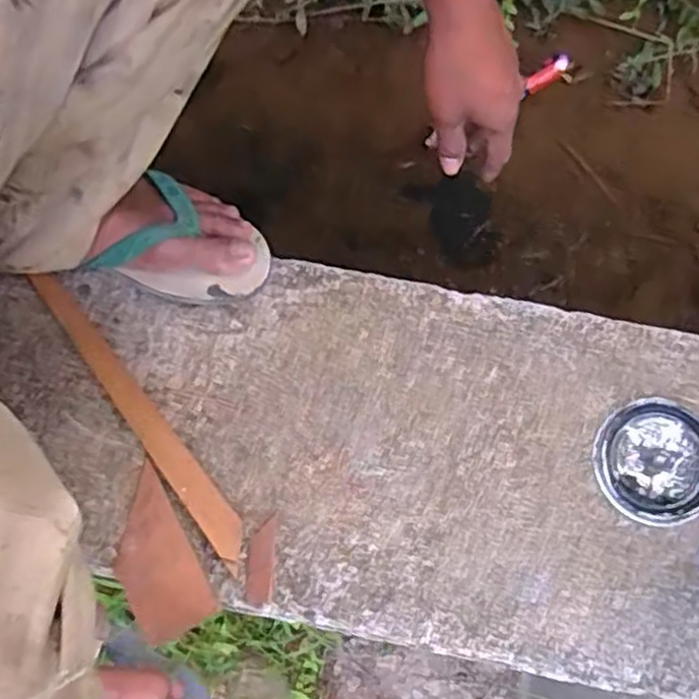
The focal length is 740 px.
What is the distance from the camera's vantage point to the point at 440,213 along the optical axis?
1490 mm

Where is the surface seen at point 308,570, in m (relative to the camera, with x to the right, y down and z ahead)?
(-0.033, 0.176, 0.575)

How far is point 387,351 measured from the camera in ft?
2.05

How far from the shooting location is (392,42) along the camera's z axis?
1.48 m

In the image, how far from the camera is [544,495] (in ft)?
1.91

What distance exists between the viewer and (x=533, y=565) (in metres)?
0.57

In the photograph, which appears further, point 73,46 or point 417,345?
point 417,345

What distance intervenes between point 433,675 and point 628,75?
118.4cm

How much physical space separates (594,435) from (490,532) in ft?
0.39

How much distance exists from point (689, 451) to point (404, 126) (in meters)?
1.06

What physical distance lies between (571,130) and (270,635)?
1.10 meters

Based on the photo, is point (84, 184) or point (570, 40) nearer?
point (84, 184)

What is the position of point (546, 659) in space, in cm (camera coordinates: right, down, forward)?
(15.3, 24.1, 54.6)

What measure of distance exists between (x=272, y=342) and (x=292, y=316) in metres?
0.03

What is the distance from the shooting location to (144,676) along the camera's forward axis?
0.46m

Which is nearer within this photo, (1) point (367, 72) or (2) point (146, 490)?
(2) point (146, 490)

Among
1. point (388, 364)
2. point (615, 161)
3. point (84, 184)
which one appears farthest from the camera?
point (615, 161)

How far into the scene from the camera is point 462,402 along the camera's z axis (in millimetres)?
608

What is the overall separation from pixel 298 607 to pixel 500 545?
0.17m

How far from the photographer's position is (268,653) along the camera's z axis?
108.2 cm

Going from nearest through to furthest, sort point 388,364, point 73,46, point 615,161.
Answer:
point 73,46, point 388,364, point 615,161

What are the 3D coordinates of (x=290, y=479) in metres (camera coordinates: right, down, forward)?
(-0.048, 0.106, 0.598)

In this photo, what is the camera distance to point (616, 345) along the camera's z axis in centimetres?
61.9
